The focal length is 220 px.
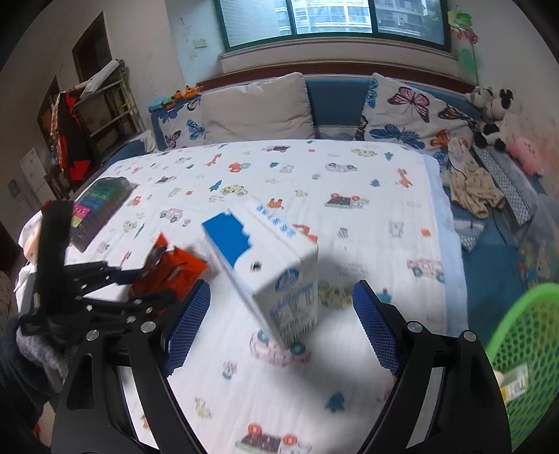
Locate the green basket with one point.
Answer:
(524, 349)

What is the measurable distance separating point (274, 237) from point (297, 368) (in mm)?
119

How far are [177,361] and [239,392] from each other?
0.357ft

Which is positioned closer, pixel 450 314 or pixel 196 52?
pixel 450 314

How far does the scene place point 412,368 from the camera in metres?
0.05

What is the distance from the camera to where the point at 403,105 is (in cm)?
74.3

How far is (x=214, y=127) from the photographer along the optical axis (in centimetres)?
105.2

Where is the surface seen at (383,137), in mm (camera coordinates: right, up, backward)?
(459, 395, -835)

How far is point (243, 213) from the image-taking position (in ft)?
0.42

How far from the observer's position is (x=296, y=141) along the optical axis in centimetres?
43.4

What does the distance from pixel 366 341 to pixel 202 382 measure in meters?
0.15

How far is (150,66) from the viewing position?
1.11 metres

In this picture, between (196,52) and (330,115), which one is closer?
(330,115)

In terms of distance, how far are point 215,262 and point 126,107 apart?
2122 millimetres

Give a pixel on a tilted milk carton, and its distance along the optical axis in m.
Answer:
[276,272], 0.095 m

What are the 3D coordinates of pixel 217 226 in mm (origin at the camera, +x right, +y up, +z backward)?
(-37, 0, -123)

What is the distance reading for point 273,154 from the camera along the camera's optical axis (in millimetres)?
406

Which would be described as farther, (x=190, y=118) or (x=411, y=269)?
(x=190, y=118)

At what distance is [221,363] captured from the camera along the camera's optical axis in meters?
0.16
